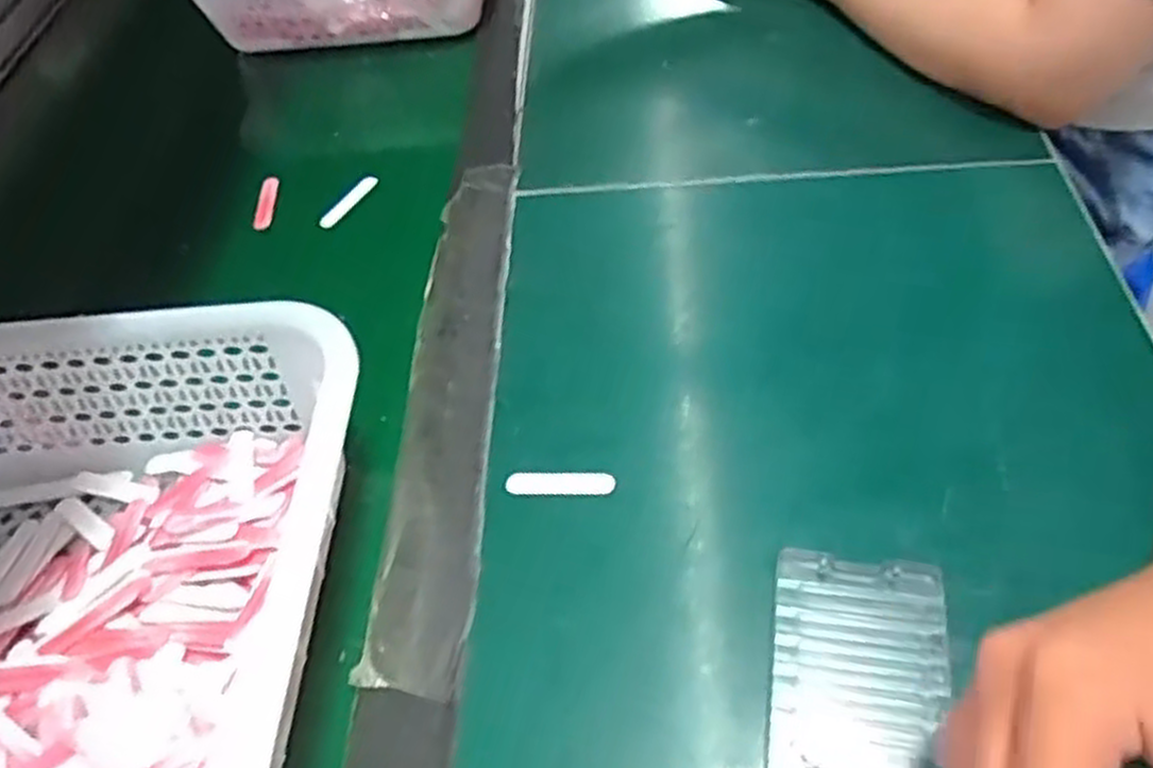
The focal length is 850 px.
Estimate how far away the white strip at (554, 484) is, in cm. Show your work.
Edge pixels: (504, 484), (616, 484)
Physical size ≈ 5.4 cm
Size in the image = 616 − 504 = 112 px
Depth = focal length × physical size ÷ size in the image = 850 × 5.4 ÷ 112 = 41.0 cm
